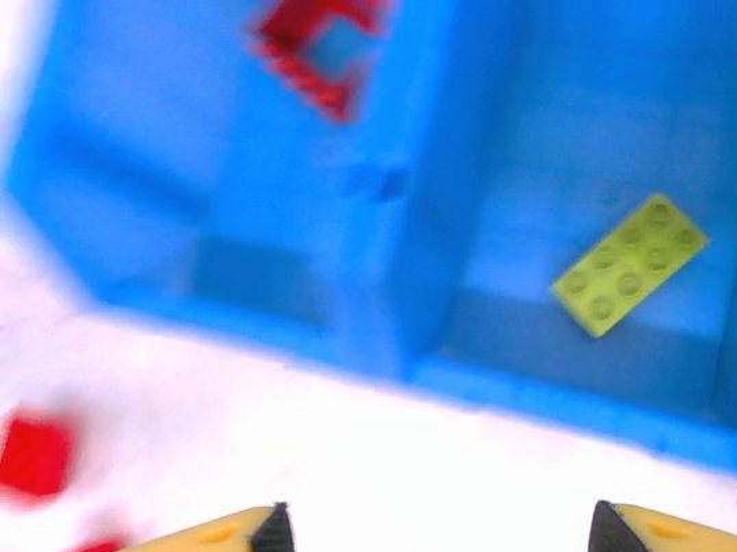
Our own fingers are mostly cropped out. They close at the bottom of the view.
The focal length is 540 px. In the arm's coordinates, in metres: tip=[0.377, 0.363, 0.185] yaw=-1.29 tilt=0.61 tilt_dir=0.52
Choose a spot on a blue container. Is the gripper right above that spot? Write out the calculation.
Blue container: pixel (393, 245)
Going straight down, the gripper lands at: (500, 447)
Error right in the picture ~ -0.026 m
Error up in the picture ~ 0.073 m
Picture right, in the arm's axes = (cos(yaw), sin(yaw)) = (cos(-1.29), sin(-1.29)) = (0.277, -0.961)
Picture up, in the arm's axes = (-sin(yaw), cos(yaw)) = (0.961, 0.277)
Move = error right * picture right + error up * picture up = -0.026 * (0.277, -0.961) + 0.073 * (0.961, 0.277) = (0.063, 0.045) m
Target = tip + move = (0.377, 0.363) + (0.063, 0.045) = (0.440, 0.408) m
Length of the move = sqrt(0.063**2 + 0.045**2) = 0.077 m
Lined up (within 0.02 m)? 0.077 >= 0.02, so no
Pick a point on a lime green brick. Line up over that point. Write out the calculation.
Lime green brick: pixel (655, 240)
Going straight down, the gripper lands at: (500, 447)
Error right in the picture ~ 0.072 m
Error up in the picture ~ 0.093 m
Picture right, in the arm's axes = (cos(yaw), sin(yaw)) = (cos(-1.29), sin(-1.29)) = (0.277, -0.961)
Picture up, in the arm's axes = (-sin(yaw), cos(yaw)) = (0.961, 0.277)
Move = error right * picture right + error up * picture up = 0.072 * (0.277, -0.961) + 0.093 * (0.961, 0.277) = (0.109, -0.043) m
Target = tip + move = (0.377, 0.363) + (0.109, -0.043) = (0.486, 0.320) m
Length of the move = sqrt(0.109**2 + (-0.043)**2) = 0.117 m
Lined up before the move (within 0.02 m)? 0.117 >= 0.02, so no
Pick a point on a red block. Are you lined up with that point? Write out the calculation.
Red block: pixel (37, 451)
Going straight down, the gripper lands at: (500, 447)
Error right in the picture ~ -0.256 m
Error up in the picture ~ -0.001 m
Picture right, in the arm's axes = (cos(yaw), sin(yaw)) = (cos(-1.29), sin(-1.29)) = (0.277, -0.961)
Picture up, in the arm's axes = (-sin(yaw), cos(yaw)) = (0.961, 0.277)
Move = error right * picture right + error up * picture up = -0.256 * (0.277, -0.961) + (-0.001) * (0.961, 0.277) = (-0.072, 0.246) m
Target = tip + move = (0.377, 0.363) + (-0.072, 0.246) = (0.305, 0.609) m
Length of the move = sqrt((-0.072)**2 + 0.246**2) = 0.256 m
Lined up (within 0.02 m)? 0.256 >= 0.02, so no
